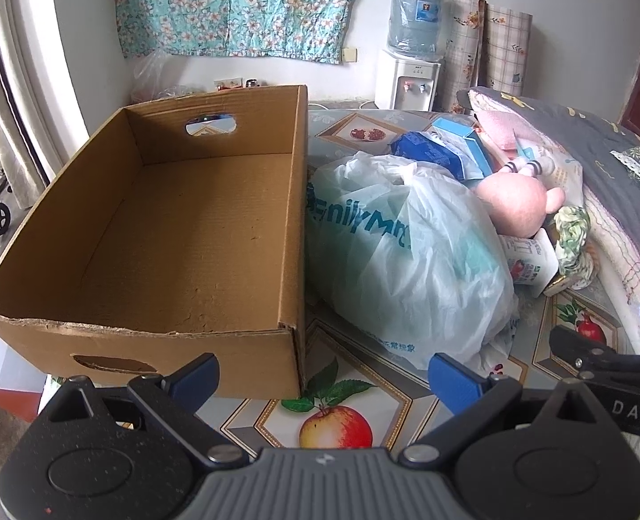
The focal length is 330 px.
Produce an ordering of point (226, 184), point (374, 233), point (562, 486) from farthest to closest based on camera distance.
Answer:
point (226, 184) → point (374, 233) → point (562, 486)

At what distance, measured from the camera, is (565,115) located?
0.590 m

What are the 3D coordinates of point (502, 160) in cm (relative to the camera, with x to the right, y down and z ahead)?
(26.7, -14.9, 42.1)

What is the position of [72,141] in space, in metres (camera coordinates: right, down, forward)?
(-1.222, -0.606, 1.229)

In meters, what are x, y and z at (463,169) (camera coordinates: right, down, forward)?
(0.187, -0.121, 0.398)

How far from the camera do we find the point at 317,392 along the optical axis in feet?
0.777

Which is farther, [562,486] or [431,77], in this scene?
[431,77]

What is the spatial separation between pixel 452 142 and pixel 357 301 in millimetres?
307

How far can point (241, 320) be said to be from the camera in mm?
284

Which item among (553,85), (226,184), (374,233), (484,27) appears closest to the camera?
(374,233)

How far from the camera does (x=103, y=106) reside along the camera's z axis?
51.44 inches

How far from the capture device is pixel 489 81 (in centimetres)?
153.3

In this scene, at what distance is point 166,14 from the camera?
1.293 meters

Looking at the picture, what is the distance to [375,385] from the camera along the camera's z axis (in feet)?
0.789

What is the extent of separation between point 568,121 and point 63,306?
999 mm

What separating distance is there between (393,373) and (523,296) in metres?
0.174

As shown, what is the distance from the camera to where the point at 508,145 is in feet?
1.371

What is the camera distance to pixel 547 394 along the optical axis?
75 millimetres

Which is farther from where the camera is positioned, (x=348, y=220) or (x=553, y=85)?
(x=553, y=85)

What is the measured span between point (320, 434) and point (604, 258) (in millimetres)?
429

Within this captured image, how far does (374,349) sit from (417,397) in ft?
0.173

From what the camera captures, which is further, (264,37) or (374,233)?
(264,37)

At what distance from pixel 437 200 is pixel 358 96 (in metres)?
1.891
